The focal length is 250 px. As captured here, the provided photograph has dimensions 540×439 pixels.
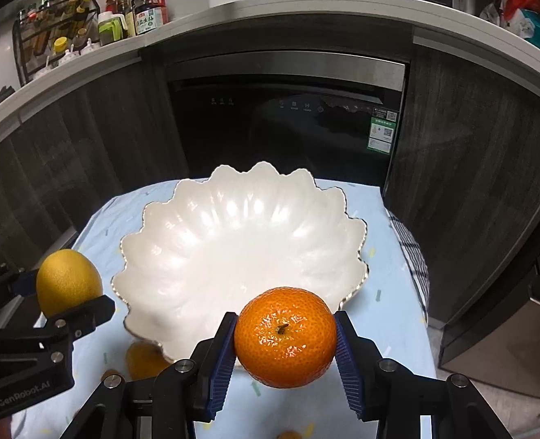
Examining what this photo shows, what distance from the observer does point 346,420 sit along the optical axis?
16.6 centimetres

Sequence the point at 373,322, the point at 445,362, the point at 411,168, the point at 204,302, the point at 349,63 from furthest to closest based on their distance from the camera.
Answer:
1. the point at 445,362
2. the point at 411,168
3. the point at 349,63
4. the point at 204,302
5. the point at 373,322

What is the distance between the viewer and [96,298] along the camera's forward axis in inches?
5.05

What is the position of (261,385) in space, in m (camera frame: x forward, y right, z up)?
(0.204, -0.010, -0.157)

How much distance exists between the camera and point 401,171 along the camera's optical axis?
1.382 ft

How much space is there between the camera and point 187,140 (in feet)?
2.301

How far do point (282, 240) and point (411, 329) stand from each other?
0.197m

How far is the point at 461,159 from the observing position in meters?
0.332

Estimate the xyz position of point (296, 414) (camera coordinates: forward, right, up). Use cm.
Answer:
(17.8, 2.2, -17.5)

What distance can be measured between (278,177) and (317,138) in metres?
0.182

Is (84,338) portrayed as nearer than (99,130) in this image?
Yes

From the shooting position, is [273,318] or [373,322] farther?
[373,322]

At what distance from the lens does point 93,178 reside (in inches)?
21.32

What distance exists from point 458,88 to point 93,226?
2.213 ft

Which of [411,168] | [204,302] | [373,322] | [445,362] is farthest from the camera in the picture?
[445,362]

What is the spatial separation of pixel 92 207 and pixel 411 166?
75.2 centimetres

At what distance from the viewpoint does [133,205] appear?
0.440 meters

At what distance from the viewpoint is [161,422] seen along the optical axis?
0.043 meters

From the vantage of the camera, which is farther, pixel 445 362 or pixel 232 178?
pixel 445 362

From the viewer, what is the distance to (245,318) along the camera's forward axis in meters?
0.098

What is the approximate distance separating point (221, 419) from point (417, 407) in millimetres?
211

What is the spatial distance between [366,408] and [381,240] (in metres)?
0.295

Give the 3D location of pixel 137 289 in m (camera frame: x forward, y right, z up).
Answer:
(0.253, -0.153, -0.075)
